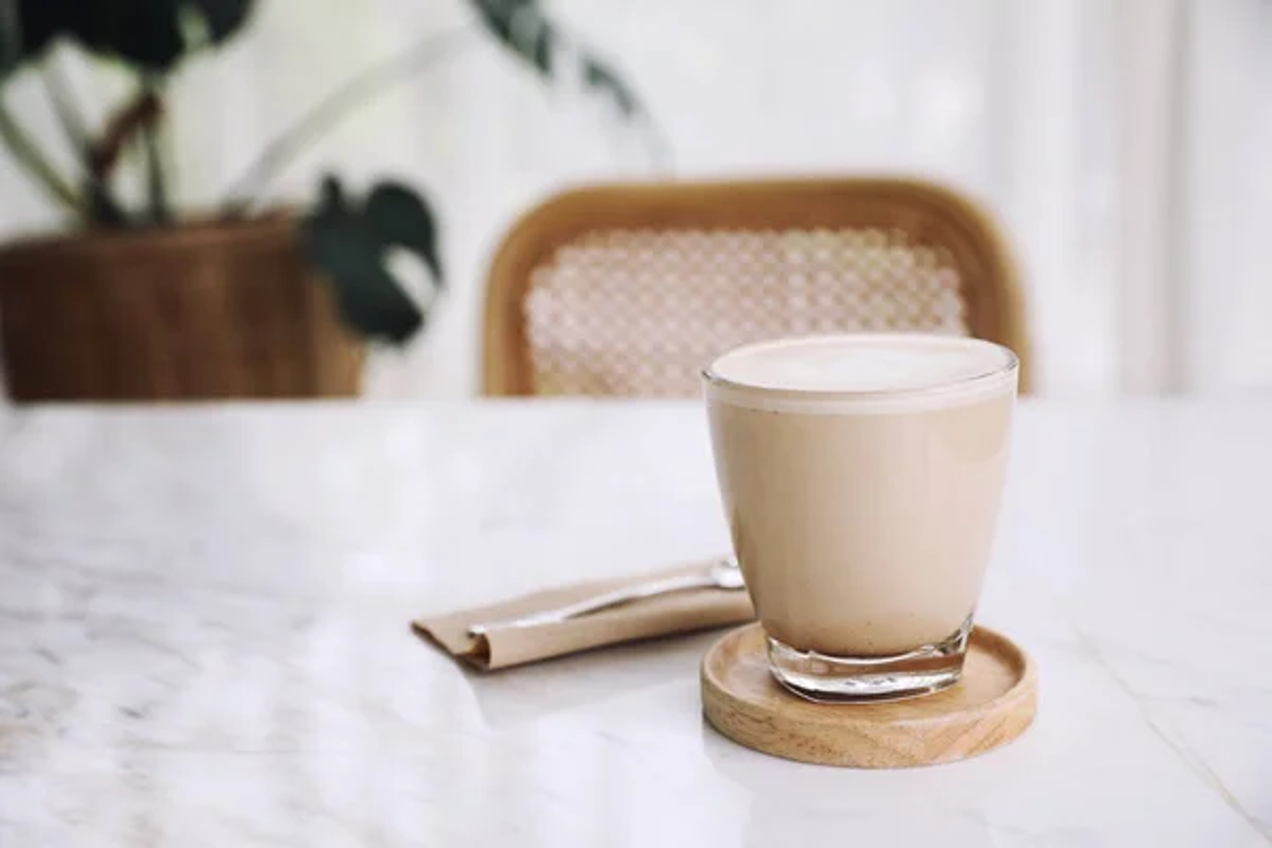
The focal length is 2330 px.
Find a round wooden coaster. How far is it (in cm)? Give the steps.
Pixel: (868, 726)
Opposite edges: (702, 704), (1033, 713)
Apparent span = sqrt((1033 - 702)**2 + (713 - 704)**2) = 331 px
Actual span ~ 9.0 cm
Distance from the camera = focal length * actual span / apparent span = 2330 * 9.0 / 331 = 63.4 cm
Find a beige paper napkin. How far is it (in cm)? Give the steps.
Pixel: (586, 624)
Opposite edges: (420, 632), (747, 598)
Apparent span = sqrt((747 - 420)**2 + (632 - 598)**2) = 329 px
Actual span ~ 10.0 cm
Distance from the camera = focal length * actual span / apparent span = 2330 * 10.0 / 329 = 70.8 cm
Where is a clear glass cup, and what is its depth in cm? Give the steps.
Pixel: (861, 503)
Opposite edges: (861, 338), (866, 698)
Apparent span = sqrt((866 - 861)**2 + (698 - 338)**2) = 360 px
Actual span ~ 9.9 cm
Distance from the camera = focal length * actual span / apparent span = 2330 * 9.9 / 360 = 64.1 cm
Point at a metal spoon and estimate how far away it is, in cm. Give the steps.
Pixel: (624, 596)
Opposite edges: (469, 632), (740, 571)
Apparent span = sqrt((740 - 469)**2 + (632 - 571)**2) = 278 px
Actual span ~ 8.8 cm
Distance from the camera = focal length * actual span / apparent span = 2330 * 8.8 / 278 = 73.8 cm
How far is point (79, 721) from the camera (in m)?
0.67
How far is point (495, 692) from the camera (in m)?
0.68
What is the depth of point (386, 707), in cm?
67.3
